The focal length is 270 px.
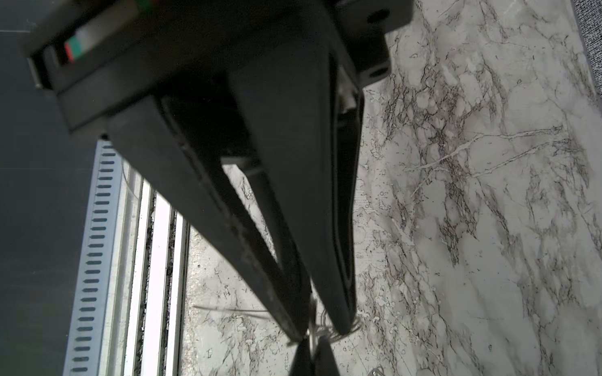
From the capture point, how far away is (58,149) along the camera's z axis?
411 millimetres

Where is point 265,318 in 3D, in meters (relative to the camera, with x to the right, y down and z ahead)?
(-0.047, 0.165, 0.361)

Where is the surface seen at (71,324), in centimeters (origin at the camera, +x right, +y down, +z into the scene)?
(-28.8, 16.3, 35.3)

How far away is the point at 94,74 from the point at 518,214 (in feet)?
1.726

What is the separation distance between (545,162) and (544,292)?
20.1 cm

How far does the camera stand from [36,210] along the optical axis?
0.387 metres

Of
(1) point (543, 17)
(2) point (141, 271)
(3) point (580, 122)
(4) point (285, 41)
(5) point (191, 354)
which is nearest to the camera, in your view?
(4) point (285, 41)

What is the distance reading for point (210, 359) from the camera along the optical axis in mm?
347

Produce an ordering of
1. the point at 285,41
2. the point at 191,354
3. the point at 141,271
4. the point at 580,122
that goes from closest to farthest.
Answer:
the point at 285,41 → the point at 191,354 → the point at 141,271 → the point at 580,122

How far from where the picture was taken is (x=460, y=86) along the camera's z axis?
467mm

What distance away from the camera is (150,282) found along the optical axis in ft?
1.214

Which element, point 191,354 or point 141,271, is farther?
point 141,271

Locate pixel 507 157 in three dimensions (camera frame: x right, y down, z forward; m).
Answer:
(0.345, -0.047, 0.435)

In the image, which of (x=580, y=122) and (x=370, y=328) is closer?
(x=370, y=328)

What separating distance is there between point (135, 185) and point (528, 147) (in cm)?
62.4

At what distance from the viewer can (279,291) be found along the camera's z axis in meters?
0.081

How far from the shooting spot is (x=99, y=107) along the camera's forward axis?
0.068 metres

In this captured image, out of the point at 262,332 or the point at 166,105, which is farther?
the point at 262,332

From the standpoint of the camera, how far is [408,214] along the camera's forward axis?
40.5 centimetres

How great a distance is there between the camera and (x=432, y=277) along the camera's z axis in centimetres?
38.2

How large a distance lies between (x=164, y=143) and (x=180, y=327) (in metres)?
0.367

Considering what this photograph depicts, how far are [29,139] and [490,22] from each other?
783 mm

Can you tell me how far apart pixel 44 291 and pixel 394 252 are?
468 millimetres
